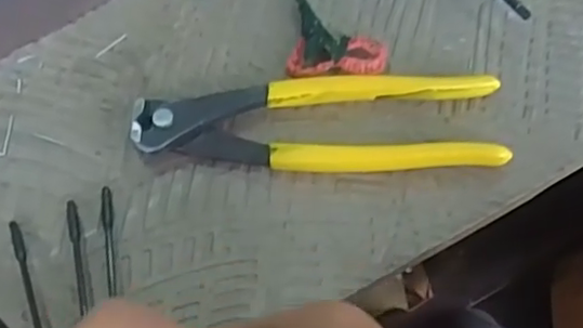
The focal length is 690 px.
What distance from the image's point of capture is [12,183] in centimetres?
30.8

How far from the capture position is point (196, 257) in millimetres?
293

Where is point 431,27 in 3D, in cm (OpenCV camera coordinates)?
(6.9, -6.7, 34.4)

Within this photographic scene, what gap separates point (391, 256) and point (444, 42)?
0.115 metres

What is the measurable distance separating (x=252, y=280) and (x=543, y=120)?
0.154 meters

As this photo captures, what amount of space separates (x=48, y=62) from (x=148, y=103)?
0.209 feet

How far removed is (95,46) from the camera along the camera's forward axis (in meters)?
0.341

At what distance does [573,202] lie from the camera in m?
1.021

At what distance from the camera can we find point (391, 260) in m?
0.292

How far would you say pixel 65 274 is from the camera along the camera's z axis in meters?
0.288

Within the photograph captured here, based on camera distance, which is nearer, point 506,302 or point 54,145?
point 54,145

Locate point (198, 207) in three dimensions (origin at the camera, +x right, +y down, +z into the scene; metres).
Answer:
(-0.041, 0.019, 0.302)

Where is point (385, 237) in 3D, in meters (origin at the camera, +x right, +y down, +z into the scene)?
(0.041, 0.032, 0.295)

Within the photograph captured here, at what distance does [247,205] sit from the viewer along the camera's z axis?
0.992ft

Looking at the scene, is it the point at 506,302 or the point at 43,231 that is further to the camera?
the point at 506,302

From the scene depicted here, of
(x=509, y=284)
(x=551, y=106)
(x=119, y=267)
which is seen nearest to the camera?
(x=119, y=267)

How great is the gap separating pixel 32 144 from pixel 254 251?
0.383ft

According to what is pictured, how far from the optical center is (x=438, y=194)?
1.001 feet

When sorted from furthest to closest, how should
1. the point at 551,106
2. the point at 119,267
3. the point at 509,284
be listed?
1. the point at 509,284
2. the point at 551,106
3. the point at 119,267

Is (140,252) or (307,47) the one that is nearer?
(140,252)

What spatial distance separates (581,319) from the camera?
3.124ft

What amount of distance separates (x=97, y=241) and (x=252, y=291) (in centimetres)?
7.1

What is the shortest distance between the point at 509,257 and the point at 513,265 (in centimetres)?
1.6
